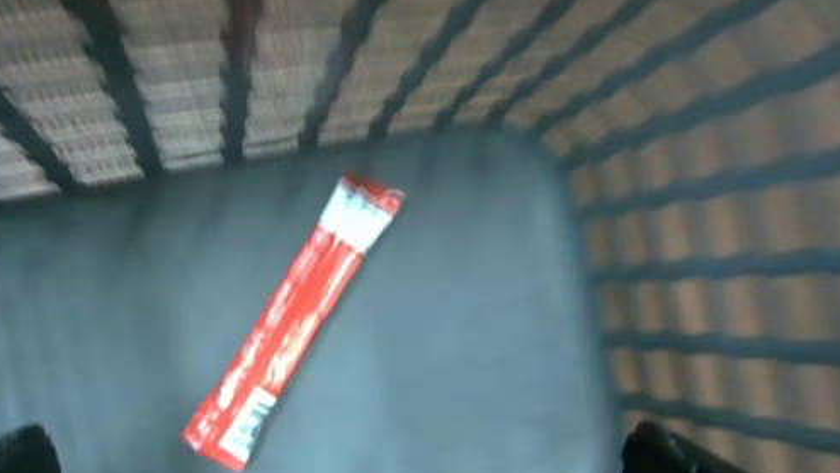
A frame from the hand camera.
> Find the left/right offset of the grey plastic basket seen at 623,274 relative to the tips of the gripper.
Right by 152 mm
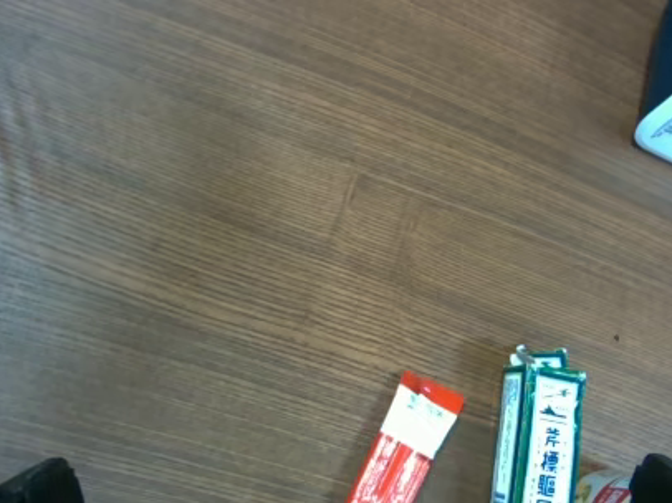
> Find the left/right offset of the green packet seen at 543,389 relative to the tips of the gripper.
Right by 87 mm
